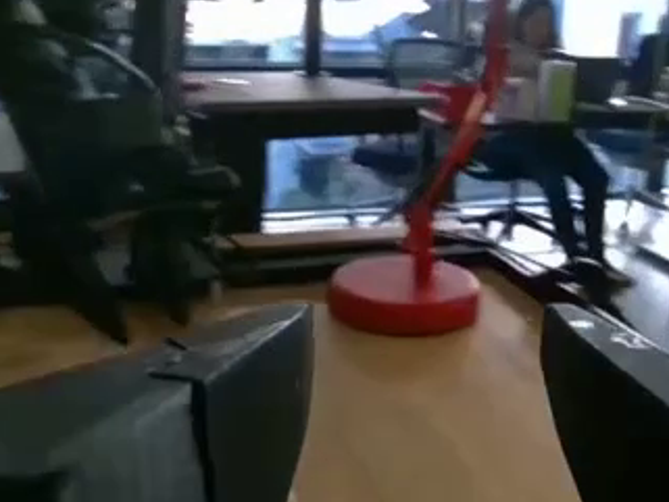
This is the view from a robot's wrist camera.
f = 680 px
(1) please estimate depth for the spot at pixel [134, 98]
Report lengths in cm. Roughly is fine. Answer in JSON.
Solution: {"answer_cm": 41}
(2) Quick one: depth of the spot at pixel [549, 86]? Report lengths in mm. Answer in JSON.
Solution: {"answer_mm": 2452}
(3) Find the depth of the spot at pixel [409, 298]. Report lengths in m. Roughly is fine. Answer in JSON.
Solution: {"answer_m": 0.62}
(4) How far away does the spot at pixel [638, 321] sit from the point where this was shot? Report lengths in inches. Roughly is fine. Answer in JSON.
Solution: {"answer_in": 106}
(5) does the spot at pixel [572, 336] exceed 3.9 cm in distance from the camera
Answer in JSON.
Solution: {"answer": true}
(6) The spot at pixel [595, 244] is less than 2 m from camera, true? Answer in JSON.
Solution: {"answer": false}
